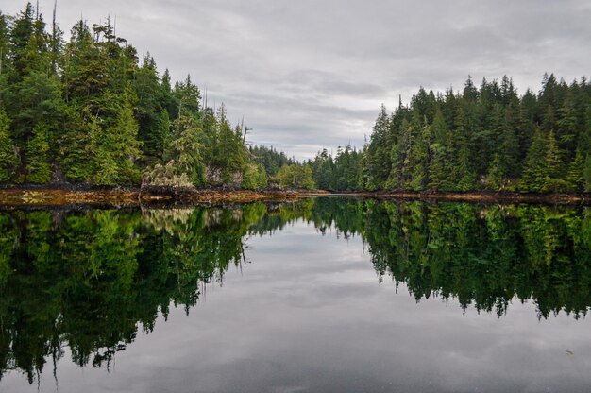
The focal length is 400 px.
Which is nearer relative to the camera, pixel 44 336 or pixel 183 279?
pixel 44 336

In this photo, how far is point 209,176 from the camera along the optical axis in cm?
7269

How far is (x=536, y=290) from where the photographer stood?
37.4 ft

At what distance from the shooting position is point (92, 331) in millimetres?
7711

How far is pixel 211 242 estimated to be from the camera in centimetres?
1992

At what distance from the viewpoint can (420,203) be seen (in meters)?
61.8

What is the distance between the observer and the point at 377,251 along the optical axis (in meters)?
18.5

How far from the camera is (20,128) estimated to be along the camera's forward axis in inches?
2005

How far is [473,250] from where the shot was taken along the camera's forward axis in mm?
17781

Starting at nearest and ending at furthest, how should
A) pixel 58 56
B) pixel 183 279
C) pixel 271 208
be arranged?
pixel 183 279
pixel 271 208
pixel 58 56

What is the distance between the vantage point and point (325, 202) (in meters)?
72.5

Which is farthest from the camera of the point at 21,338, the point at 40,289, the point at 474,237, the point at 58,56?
the point at 58,56

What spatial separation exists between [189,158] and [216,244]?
44602 millimetres

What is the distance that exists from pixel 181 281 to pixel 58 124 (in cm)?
5073

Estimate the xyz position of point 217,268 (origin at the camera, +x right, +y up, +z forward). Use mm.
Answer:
(-2774, -2572, 14227)

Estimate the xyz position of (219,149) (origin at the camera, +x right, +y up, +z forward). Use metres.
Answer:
(-14.01, 8.61, 73.62)

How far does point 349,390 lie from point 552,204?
64.7 metres

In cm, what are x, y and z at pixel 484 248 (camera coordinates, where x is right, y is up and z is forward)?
(866, -240, 1827)

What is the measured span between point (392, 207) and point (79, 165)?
135 feet

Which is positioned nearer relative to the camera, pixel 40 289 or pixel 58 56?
pixel 40 289

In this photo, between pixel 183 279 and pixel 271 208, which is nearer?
pixel 183 279

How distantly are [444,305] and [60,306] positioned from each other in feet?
29.9

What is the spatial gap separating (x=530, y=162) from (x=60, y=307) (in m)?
77.5
